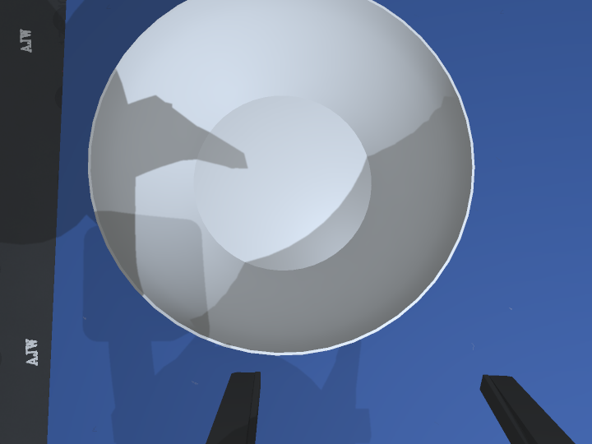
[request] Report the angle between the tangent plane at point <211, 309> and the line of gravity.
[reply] 30°
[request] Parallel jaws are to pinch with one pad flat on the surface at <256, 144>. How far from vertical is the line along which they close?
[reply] 0°
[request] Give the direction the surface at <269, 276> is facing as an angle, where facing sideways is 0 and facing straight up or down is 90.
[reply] 44°
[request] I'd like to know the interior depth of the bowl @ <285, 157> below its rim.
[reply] 4.7 centimeters
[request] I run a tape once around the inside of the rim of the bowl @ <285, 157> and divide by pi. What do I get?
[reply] 15.2 centimeters
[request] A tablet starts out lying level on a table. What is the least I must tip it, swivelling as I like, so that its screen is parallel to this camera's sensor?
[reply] 7°
